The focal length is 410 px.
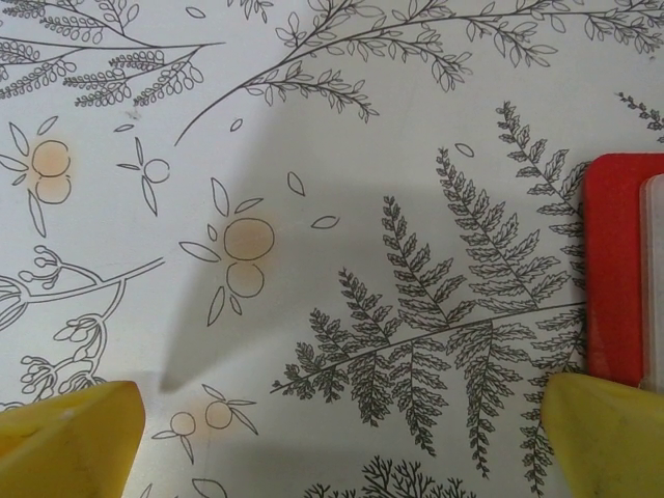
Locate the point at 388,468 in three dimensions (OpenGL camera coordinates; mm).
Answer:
(12, -51, -94)

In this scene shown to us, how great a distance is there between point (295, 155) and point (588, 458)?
92mm

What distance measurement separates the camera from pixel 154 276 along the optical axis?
0.102 m

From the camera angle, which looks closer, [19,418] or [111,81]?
[19,418]

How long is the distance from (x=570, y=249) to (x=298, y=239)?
66 mm

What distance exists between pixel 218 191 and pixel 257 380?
0.158ft

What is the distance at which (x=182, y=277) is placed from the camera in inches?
3.99

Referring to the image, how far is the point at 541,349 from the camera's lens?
9.5 cm

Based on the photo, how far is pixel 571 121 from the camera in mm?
99

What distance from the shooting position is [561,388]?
0.284 ft

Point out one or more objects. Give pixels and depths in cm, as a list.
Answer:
- fern-print table (311,156): 10.2 cm

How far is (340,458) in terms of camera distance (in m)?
0.095

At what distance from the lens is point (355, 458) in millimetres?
95

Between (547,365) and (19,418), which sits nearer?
(19,418)

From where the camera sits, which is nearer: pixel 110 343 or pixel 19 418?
pixel 19 418

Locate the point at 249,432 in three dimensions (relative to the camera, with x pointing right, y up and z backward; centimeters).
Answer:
(-2.1, -4.4, -9.7)

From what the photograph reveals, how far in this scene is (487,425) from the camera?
0.094m

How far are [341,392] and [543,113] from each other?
8.5 cm
